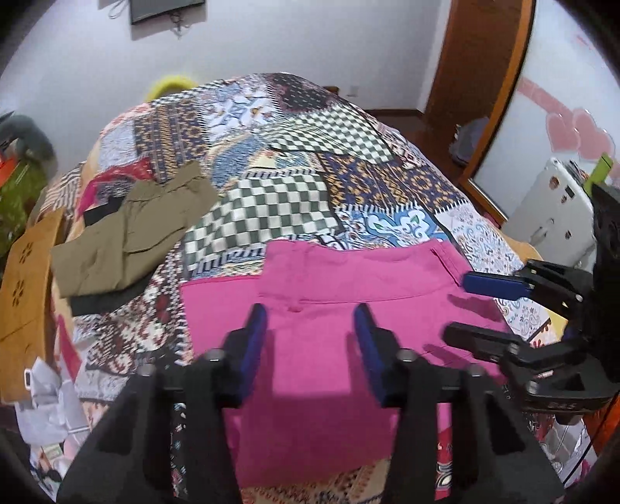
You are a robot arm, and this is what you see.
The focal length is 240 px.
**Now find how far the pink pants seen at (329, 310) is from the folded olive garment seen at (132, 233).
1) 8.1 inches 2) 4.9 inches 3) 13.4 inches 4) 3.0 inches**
3)

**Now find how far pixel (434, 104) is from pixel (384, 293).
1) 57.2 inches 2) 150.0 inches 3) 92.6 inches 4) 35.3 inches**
3)

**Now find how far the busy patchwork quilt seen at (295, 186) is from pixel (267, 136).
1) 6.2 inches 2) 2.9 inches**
1)

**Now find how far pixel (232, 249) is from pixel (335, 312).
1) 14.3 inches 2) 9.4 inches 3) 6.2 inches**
3)

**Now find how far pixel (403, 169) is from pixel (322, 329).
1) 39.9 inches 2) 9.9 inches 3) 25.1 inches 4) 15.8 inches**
4)

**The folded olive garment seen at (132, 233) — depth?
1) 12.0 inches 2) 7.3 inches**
1)

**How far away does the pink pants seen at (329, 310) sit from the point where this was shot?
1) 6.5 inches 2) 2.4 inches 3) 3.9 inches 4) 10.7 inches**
1)

